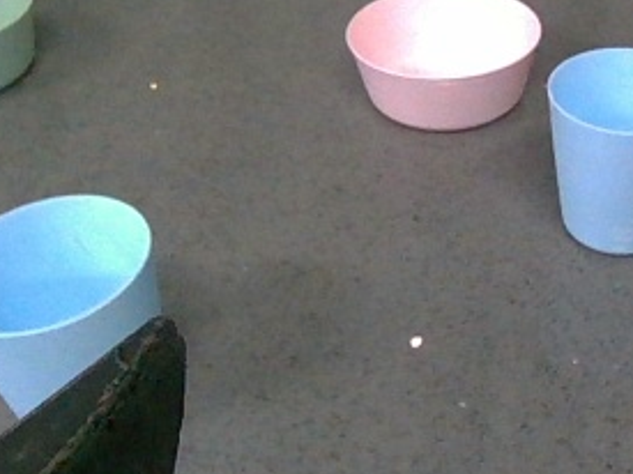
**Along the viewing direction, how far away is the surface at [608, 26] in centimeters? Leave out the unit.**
64.2

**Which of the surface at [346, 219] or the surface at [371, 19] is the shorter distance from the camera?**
surface at [346, 219]

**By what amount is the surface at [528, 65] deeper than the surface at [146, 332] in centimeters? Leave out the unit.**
44.0

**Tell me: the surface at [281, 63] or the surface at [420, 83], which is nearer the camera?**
surface at [420, 83]

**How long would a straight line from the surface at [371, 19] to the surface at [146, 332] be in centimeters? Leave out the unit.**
51.5

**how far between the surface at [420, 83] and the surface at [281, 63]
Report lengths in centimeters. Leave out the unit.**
14.8

